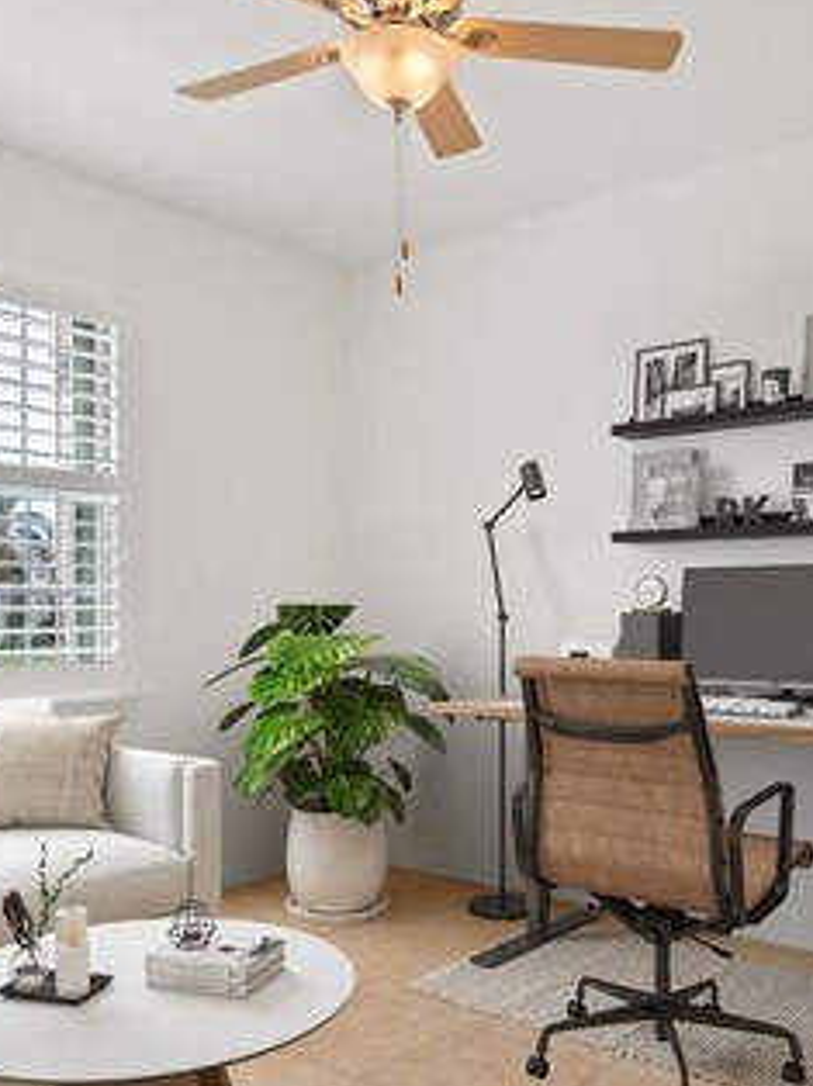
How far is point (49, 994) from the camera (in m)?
2.006
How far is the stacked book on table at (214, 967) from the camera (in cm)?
206.1
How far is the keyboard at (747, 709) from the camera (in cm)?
342.8
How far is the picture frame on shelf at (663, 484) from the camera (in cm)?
406.2
